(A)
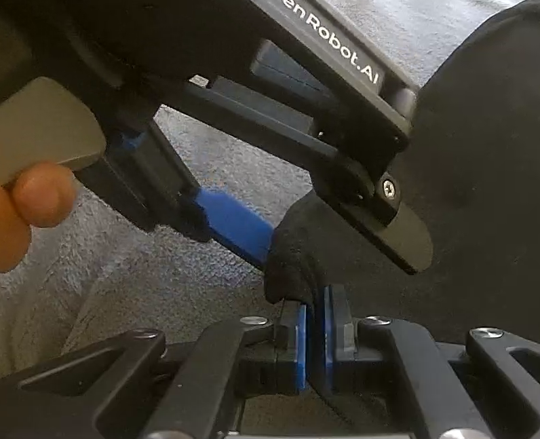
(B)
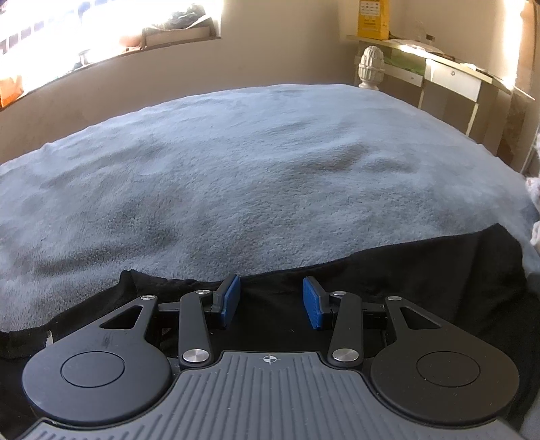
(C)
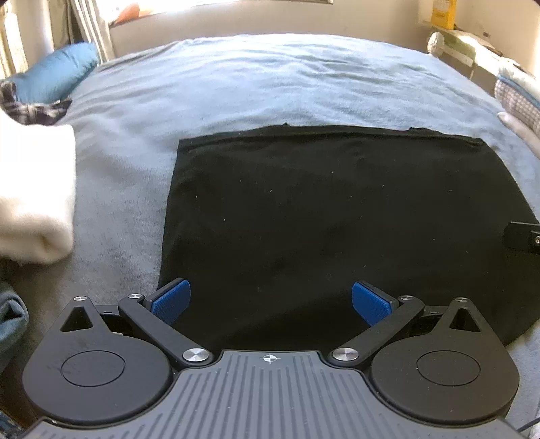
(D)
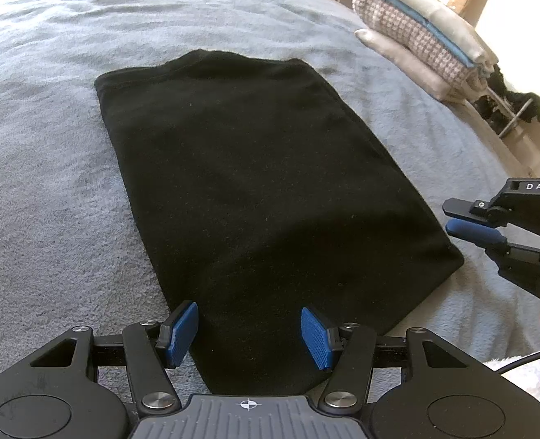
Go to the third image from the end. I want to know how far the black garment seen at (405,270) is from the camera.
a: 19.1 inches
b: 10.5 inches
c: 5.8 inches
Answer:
c: 5.8 inches
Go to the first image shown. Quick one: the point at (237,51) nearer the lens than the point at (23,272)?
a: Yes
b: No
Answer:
a: Yes
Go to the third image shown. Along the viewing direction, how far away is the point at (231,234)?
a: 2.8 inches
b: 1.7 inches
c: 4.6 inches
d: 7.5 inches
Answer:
d: 7.5 inches
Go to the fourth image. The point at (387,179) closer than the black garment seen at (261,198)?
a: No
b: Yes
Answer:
a: No
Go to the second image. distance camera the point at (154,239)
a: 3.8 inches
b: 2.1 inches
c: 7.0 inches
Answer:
c: 7.0 inches
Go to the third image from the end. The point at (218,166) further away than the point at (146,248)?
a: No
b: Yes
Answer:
b: Yes
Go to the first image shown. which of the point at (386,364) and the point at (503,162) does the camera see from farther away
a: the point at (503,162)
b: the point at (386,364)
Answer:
a: the point at (503,162)
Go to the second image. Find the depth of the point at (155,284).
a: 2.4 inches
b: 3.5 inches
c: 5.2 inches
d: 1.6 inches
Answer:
c: 5.2 inches
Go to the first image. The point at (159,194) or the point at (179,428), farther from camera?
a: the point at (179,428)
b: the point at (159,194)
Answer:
b: the point at (159,194)
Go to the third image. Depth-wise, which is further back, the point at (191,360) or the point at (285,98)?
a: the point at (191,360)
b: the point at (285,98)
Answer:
b: the point at (285,98)
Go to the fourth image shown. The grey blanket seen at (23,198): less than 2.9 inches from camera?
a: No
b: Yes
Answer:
a: No
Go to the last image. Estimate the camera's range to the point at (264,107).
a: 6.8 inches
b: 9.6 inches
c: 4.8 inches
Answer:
b: 9.6 inches
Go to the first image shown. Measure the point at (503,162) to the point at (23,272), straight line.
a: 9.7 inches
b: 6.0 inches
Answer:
a: 9.7 inches
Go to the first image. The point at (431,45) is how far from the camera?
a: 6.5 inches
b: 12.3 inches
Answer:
b: 12.3 inches
